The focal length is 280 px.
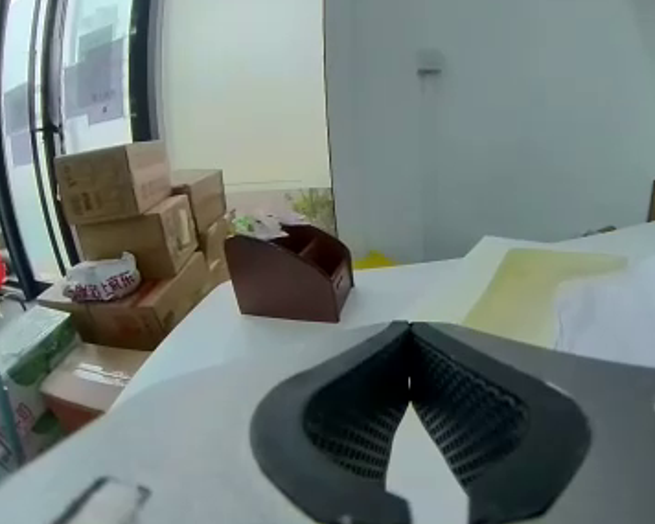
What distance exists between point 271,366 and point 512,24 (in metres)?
1.250

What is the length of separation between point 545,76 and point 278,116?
1.183 metres

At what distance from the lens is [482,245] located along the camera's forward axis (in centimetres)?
40.1

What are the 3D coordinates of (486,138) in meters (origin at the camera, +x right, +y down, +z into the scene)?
(0.579, -0.444, 0.838)

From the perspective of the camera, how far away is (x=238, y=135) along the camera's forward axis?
1244mm

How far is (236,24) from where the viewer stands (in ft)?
3.319

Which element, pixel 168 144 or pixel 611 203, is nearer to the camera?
pixel 611 203

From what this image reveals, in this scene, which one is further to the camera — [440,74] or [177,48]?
[177,48]

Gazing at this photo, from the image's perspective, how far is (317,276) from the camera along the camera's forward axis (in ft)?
1.207

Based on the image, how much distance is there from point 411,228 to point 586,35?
116.2cm

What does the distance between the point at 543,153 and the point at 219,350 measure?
121.4 cm

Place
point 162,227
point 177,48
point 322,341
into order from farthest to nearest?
point 177,48 > point 162,227 > point 322,341

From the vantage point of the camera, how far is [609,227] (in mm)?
937

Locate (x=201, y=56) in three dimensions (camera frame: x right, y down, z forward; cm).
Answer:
(-66.4, -91.8, 109.5)

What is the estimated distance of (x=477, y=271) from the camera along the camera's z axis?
339 mm

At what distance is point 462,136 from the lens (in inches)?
33.34

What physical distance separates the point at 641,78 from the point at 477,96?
0.986 metres

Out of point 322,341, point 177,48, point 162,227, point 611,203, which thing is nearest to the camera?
point 322,341

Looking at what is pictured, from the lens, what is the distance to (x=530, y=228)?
979mm

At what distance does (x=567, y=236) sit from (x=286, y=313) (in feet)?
4.212

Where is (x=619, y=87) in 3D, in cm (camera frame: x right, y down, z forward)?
(128.4, -72.6, 62.8)

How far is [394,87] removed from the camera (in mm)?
800

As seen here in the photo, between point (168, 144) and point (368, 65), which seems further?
point (168, 144)
